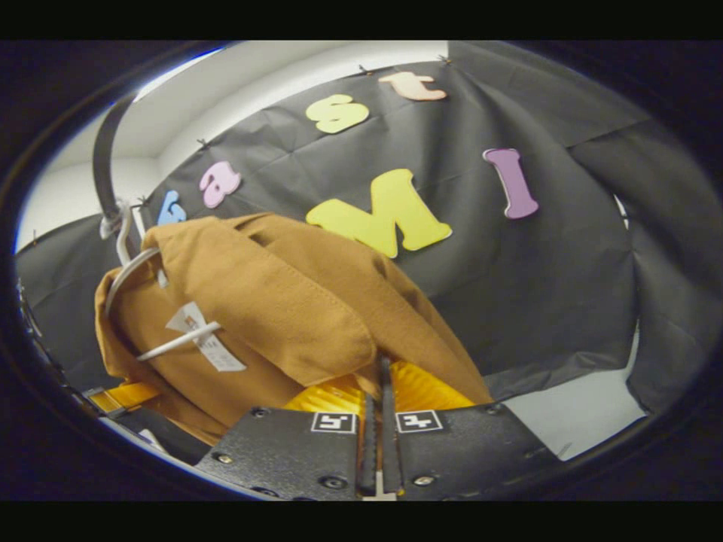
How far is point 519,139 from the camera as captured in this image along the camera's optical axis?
51.3 cm

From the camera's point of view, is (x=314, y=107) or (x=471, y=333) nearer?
(x=314, y=107)

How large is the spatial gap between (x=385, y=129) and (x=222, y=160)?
646mm

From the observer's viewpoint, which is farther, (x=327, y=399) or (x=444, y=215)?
(x=444, y=215)

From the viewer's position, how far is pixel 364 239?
76.8 centimetres

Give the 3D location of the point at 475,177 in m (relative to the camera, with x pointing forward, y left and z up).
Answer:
(0.597, -0.329, 0.314)

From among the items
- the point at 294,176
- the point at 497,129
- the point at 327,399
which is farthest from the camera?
the point at 294,176

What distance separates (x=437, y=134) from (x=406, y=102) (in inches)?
6.12

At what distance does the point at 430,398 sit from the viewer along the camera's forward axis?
0.290ft

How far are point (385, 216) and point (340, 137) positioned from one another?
0.322 meters

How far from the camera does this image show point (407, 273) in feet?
2.599

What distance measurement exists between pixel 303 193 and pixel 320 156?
14.8 cm

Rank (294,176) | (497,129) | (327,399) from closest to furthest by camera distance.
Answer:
(327,399) < (497,129) < (294,176)

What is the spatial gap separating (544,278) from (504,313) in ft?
0.687

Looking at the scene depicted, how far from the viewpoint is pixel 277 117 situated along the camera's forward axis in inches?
25.36

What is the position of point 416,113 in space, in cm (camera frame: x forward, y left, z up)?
(55.4, -15.3, 53.1)

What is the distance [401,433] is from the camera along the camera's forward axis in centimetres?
6.0

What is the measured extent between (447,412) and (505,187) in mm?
736

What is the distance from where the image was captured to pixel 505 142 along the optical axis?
529 mm

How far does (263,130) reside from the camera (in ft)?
2.204

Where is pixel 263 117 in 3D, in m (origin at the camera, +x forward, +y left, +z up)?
(0.651, 0.361, 0.630)

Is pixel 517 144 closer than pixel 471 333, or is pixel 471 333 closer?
pixel 517 144

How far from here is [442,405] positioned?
83mm
